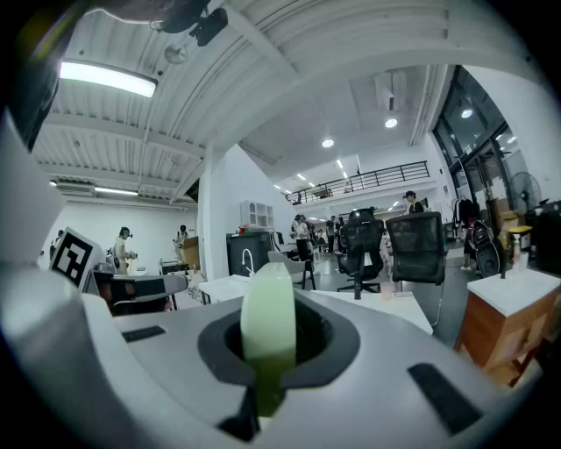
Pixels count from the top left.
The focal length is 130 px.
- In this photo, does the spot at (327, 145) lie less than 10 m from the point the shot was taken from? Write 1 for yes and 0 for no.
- 1
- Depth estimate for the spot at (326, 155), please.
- Maybe 6.15 m.
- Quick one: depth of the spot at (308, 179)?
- The spot at (308, 179) sits about 7.48 m away.
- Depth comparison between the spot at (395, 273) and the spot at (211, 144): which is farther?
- The spot at (211, 144) sits farther back.
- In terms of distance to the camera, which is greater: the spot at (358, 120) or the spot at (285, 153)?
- The spot at (285, 153), by depth.
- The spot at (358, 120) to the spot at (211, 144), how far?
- roughly 5.94 m
